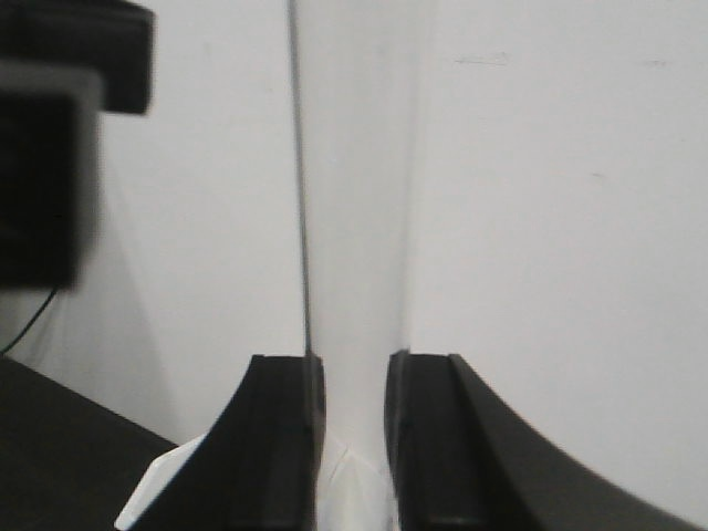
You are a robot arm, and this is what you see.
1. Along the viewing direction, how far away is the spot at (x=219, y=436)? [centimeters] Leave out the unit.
8.5
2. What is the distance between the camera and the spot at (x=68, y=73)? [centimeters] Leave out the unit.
12.0
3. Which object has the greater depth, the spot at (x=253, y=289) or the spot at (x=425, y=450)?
spot at (x=253, y=289)
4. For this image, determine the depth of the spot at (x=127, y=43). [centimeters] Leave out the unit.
14.5
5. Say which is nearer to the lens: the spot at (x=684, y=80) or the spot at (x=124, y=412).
spot at (x=684, y=80)
